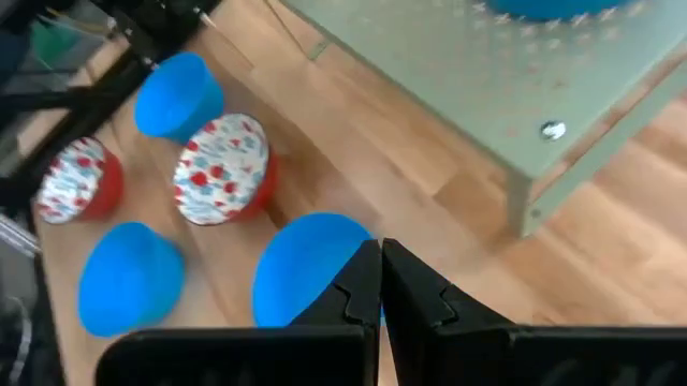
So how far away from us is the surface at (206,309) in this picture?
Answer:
about 0.365 metres
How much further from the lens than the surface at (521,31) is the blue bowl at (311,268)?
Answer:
about 0.143 metres
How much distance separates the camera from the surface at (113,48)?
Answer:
about 0.622 metres
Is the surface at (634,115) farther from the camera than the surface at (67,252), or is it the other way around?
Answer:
the surface at (67,252)
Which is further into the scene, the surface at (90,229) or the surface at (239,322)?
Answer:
the surface at (90,229)
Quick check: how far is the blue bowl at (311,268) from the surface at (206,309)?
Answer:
about 0.136 metres
